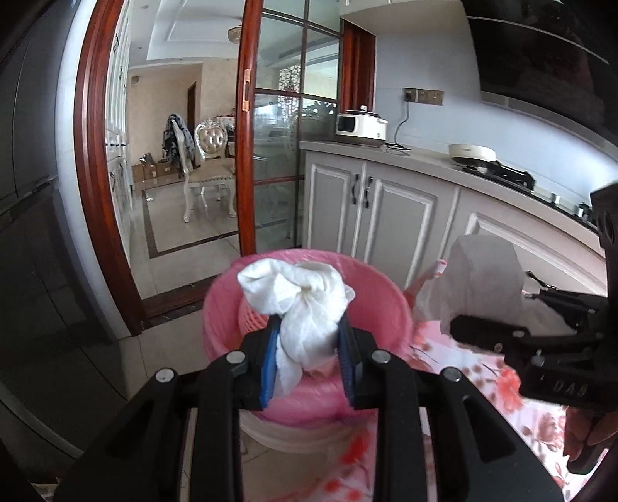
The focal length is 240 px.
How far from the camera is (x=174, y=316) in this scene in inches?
43.22

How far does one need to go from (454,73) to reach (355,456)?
5.042 ft

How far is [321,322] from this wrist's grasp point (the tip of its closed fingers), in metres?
0.030

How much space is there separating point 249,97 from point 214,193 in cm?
243.8

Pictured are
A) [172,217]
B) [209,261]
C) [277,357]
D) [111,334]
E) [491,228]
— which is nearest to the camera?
[277,357]

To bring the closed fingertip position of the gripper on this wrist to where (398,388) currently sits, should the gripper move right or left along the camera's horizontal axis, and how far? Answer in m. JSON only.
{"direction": "right", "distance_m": 0.027}

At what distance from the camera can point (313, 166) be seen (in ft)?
3.641

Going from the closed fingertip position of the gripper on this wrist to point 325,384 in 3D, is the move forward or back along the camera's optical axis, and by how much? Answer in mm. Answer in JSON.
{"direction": "forward", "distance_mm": 39}

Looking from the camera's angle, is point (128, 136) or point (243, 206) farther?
point (128, 136)

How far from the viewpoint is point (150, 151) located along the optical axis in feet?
13.106

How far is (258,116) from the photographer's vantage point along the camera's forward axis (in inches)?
41.70

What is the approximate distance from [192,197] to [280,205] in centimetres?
150.0

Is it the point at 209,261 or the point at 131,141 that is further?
the point at 131,141

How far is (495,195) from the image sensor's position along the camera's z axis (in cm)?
50.4

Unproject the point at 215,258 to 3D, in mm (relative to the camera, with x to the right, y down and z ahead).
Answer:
(-678, 29, 1651)

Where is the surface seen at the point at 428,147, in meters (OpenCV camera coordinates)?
(0.683, -0.608, 1.140)

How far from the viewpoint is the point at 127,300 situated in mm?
879

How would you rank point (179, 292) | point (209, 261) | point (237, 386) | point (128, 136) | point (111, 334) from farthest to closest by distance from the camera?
1. point (128, 136)
2. point (209, 261)
3. point (179, 292)
4. point (111, 334)
5. point (237, 386)

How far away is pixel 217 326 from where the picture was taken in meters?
0.250

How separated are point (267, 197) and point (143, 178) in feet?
14.442

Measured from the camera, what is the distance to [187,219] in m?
2.235

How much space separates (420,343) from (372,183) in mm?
713

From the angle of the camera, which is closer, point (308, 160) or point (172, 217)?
point (308, 160)

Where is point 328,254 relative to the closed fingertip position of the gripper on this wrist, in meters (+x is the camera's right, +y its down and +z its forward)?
(0.030, -0.034, 0.234)

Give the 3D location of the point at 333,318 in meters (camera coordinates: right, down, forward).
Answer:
(0.011, 0.029, 0.104)

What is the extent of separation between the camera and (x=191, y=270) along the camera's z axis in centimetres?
149.5

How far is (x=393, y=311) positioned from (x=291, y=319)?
0.699 feet
